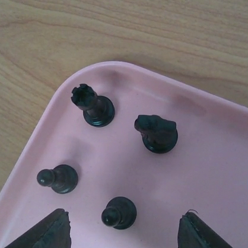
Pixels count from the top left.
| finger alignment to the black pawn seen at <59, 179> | Left by 3.3 cm; up by 0.5 cm |
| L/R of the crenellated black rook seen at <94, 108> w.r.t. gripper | Left |
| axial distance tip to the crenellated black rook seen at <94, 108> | 3.8 cm |
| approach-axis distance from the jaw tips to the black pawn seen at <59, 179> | 2.4 cm |
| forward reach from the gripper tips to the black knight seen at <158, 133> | 2.0 cm |
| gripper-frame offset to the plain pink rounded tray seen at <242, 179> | Right by 5.4 cm; up by 0.9 cm; forward by 2.0 cm |
